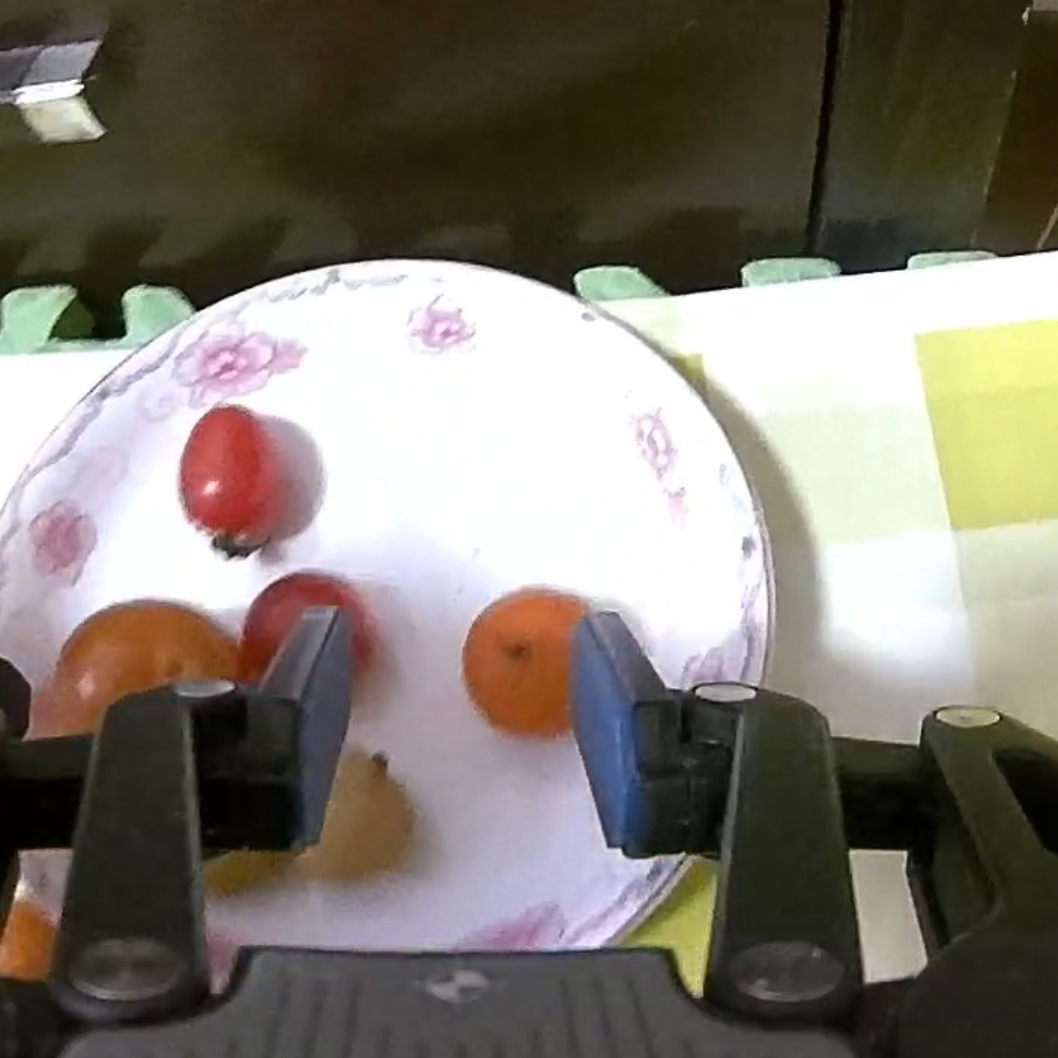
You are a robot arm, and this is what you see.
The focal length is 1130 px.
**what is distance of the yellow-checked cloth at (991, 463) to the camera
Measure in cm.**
25.8

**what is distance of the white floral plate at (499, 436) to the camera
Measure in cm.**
27.8

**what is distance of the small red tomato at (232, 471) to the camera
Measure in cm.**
26.6

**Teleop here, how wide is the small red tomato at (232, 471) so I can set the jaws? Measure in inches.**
1.0

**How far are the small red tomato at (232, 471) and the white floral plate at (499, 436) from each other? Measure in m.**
0.066

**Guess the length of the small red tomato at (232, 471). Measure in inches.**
1.4

